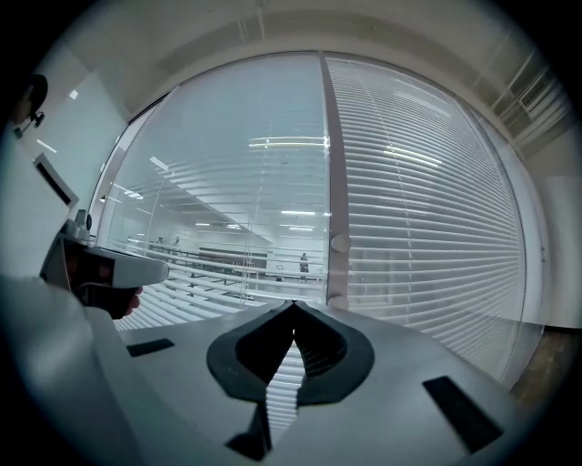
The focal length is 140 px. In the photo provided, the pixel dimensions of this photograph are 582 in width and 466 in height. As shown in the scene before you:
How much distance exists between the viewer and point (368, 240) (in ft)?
0.710

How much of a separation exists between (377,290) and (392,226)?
0.119 meters

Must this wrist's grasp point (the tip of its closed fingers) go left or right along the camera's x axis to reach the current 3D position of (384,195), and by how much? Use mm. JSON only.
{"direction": "right", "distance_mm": 185}

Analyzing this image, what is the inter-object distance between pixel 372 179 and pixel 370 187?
0.018 meters

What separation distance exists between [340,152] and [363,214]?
0.134m

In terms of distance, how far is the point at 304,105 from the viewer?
0.310 metres

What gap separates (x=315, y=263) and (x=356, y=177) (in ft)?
0.598

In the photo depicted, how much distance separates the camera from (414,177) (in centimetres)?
23.2

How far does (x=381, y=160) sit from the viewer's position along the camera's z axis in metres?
0.245

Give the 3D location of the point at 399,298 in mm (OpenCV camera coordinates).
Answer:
(191, 118, 193)

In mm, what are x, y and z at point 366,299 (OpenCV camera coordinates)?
(122, 113, 197)

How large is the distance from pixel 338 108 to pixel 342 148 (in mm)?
159

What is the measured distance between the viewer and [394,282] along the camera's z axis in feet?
0.656

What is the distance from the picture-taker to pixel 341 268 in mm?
206

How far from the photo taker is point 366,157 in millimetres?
248

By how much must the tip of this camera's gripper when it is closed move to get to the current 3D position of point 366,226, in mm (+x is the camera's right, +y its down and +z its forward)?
(137, -62, 115)

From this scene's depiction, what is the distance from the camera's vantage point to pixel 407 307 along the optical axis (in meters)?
0.186

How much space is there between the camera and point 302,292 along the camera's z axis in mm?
229

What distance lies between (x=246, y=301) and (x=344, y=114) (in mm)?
485

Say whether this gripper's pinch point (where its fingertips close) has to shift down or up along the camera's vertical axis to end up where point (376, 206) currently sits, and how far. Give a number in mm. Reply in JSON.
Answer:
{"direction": "up", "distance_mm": 100}

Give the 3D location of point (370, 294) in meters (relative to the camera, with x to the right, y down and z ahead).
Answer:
(0.131, 0.105, 0.199)

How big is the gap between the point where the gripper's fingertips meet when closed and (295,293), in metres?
0.136
